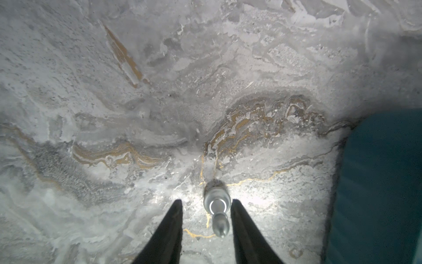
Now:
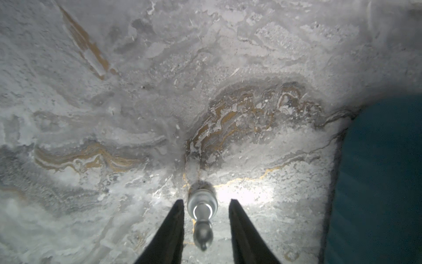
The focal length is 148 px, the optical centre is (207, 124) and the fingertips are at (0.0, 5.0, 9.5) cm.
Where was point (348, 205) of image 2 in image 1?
[347, 205]
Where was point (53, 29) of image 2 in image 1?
[97, 44]
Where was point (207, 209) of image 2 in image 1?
[222, 204]
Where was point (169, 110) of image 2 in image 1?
[191, 116]
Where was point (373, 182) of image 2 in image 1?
[369, 184]
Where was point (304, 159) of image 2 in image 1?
[308, 163]
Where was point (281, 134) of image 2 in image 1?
[288, 140]
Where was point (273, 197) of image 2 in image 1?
[279, 197]
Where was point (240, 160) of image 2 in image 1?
[251, 162]
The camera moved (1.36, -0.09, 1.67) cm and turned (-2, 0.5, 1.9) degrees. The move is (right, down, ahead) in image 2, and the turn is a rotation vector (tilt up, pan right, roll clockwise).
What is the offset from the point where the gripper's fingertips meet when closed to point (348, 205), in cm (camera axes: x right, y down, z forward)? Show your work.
Same point in image 1: (347, 205)
Lens distortion: small
Corrected for the turn = (347, 205) rotated by (2, -0.5, -1.9) degrees = (345, 193)
Shift in y = 193 - 205 = -12 px
Pixels from centre = 193 - 124 = 69 px
Depth = (focal length · move down - pixels from centre · move ahead) / shift = (148 · (-0.09) - 69 · 1.67) / (-12) = (-13.32 - 115.23) / (-12) = -128.55 / (-12) = 10.7 cm
Right of the camera ≈ 10.2 cm
Down from the camera ≈ 5.5 cm
From the fingertips = (right, down, depth) - fingertips = (10.2, 5.5, 10.7) - (0.0, 5.0, 9.5) = (10.2, 0.5, 1.2) cm
Between the fingers? no
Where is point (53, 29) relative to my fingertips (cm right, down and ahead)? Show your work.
Same point in image 1: (97, 44)
Lens distortion: small
Corrected for the turn = (97, 44) rotated by (2, -0.5, -1.9) degrees = (90, 40)
Shift in x = 90 - 53 = 37 px
Pixels from centre = 90 - 207 = -117 px
Depth = (focal length · move right - pixels from centre · move ahead) / shift = (148 · 1.36 - (-117) · 1.67) / 37 = (201.28 - (-195.39)) / 37 = 396.67 / 37 = 10.7 cm
Right of the camera ≈ -11.3 cm
Down from the camera ≈ -6.5 cm
From the fingertips = (right, down, depth) - fingertips = (-11.3, -6.5, 10.7) - (0.0, 5.0, 9.5) = (-11.3, -11.5, 1.2) cm
Between the fingers? no
